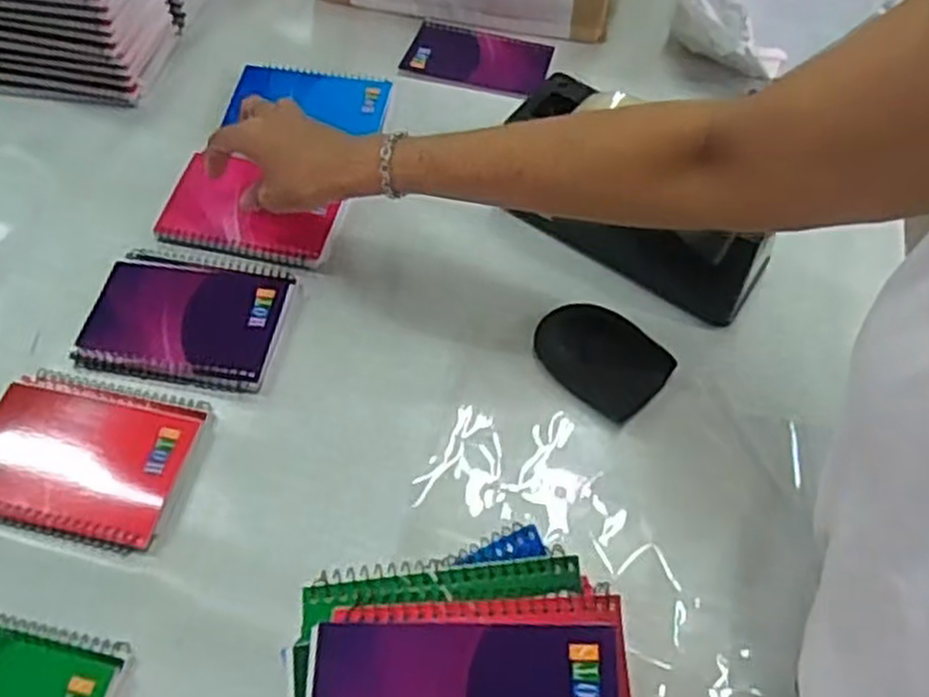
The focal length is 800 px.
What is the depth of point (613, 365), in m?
0.526
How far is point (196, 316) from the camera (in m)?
0.553
